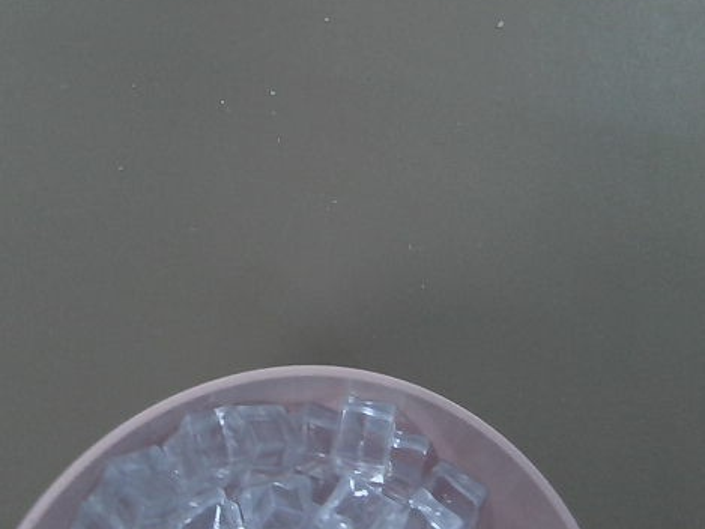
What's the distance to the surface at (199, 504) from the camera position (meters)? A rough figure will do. 0.24 meters
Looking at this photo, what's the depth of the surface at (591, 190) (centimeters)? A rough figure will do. 36 centimeters
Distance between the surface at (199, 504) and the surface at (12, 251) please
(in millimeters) 154 millimeters
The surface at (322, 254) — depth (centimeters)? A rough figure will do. 33 centimeters
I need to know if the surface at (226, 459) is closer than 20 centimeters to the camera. No
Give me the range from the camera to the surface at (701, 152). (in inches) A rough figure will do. 15 inches
